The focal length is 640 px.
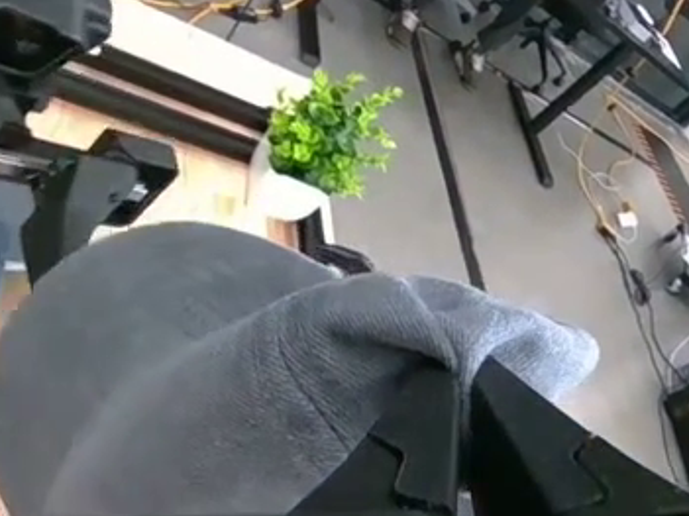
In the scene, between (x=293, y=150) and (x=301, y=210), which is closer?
(x=293, y=150)

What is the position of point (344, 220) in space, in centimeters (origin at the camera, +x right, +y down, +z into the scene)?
(0.6, -12.4, 215.8)

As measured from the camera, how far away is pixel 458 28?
3.43 metres

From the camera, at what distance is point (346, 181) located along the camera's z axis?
614mm

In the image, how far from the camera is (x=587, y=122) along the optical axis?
4.03 m

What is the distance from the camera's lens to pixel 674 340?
3.08m

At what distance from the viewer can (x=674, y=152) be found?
15.096 ft

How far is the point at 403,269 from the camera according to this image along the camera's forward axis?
7.185 ft

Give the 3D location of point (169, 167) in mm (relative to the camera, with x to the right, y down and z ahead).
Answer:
(-81, -42, 311)

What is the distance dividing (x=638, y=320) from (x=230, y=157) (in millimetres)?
2842

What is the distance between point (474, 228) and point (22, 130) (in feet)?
7.92

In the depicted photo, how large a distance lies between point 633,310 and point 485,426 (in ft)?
10.74

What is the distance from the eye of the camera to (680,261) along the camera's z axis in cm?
354.5

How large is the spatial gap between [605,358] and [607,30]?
1.39 meters

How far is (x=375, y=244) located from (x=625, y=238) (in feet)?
6.21

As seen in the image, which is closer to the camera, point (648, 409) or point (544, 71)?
point (648, 409)

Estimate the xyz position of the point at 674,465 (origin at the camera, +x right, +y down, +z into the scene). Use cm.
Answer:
(136.5, 86.2, 248.6)

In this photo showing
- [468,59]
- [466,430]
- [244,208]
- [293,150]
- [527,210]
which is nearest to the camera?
[466,430]

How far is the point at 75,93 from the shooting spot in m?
0.61

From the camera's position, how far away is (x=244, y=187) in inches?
26.51

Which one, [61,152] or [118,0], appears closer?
[61,152]

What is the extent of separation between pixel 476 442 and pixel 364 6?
10.834ft

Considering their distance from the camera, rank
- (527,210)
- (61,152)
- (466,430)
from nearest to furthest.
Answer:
1. (466,430)
2. (61,152)
3. (527,210)
